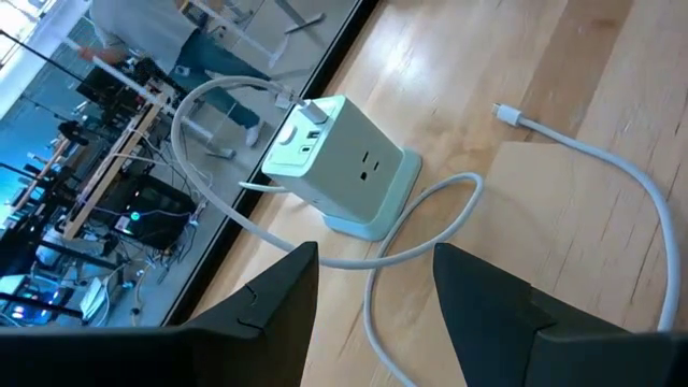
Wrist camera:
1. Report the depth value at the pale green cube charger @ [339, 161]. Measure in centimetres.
~24 centimeters
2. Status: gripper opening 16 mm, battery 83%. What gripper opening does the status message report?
16 mm
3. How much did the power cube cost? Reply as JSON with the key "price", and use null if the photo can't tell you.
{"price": null}
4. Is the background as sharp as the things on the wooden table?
No, the background looks blurrier than the things on the table.
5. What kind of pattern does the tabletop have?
It has a wood grain pattern with planks in lighter and darker tan shades.
